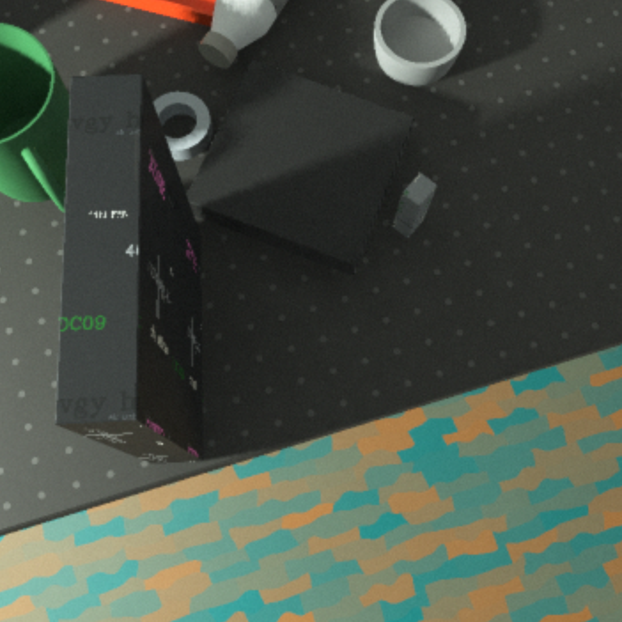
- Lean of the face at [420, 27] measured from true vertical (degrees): 89
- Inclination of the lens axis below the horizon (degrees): 76
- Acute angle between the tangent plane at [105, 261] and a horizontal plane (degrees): 0
